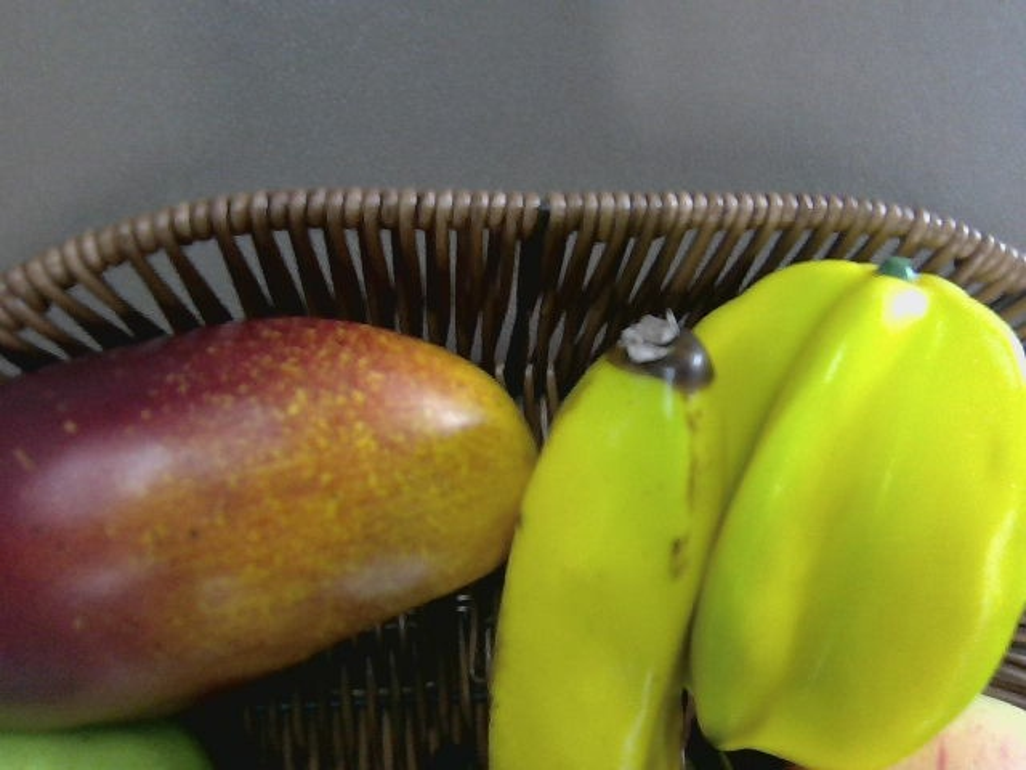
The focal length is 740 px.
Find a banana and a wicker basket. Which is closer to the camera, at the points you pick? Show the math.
Banana: at (626, 490), depth ~ 11.1 cm
Wicker basket: at (525, 281), depth ~ 15.3 cm
Comparison: 11.1 < 15.3
Closer to the camera: banana
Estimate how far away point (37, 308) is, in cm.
13.0
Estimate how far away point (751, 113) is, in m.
0.19
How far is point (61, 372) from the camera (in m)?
0.12
